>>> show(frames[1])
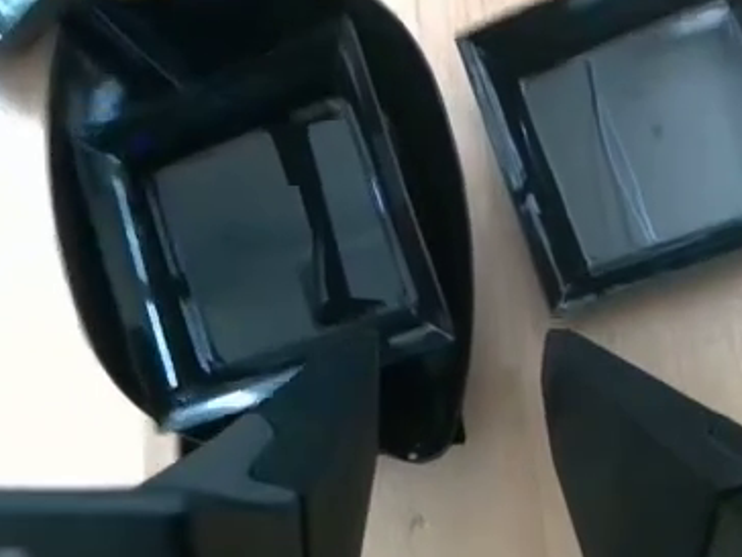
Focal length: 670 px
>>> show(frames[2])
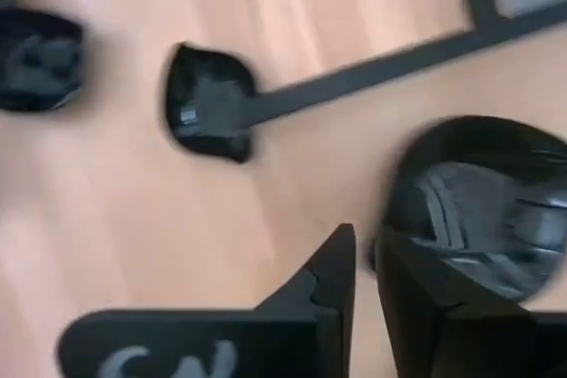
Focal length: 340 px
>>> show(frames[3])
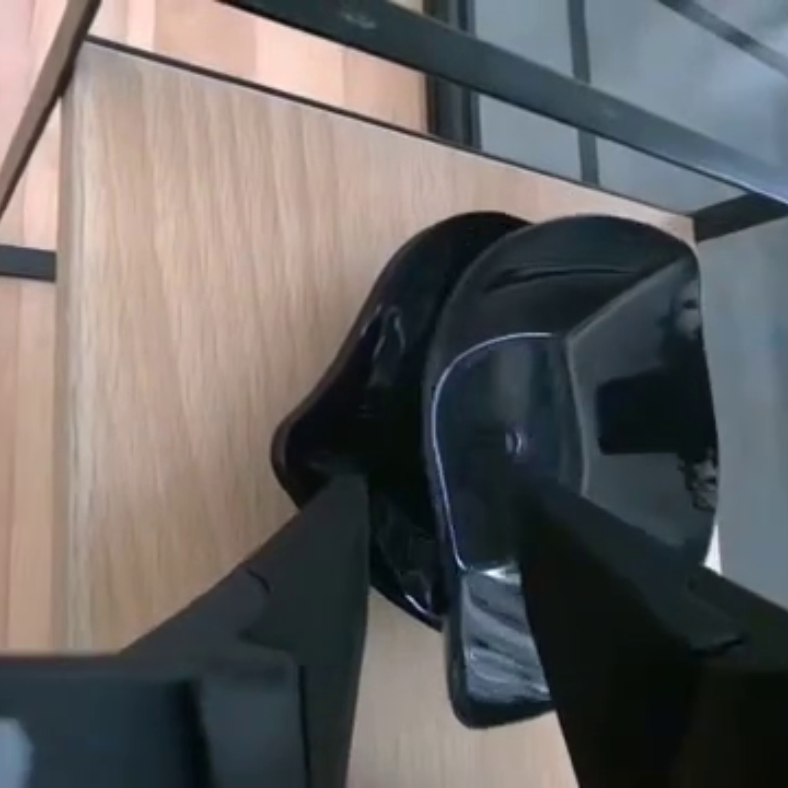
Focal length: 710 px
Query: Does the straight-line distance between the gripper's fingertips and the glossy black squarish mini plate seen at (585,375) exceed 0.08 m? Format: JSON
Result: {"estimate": false}
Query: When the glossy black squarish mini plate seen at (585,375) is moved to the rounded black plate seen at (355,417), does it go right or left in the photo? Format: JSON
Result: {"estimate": "left"}
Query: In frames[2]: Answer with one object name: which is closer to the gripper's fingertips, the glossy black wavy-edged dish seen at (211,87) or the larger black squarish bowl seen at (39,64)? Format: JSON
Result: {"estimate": "glossy black wavy-edged dish"}
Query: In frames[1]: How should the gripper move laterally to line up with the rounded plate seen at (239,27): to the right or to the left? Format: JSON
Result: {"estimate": "left"}
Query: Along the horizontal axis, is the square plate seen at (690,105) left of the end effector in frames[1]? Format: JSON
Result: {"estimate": false}
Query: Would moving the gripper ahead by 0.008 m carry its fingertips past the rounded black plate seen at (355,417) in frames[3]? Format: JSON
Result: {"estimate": false}
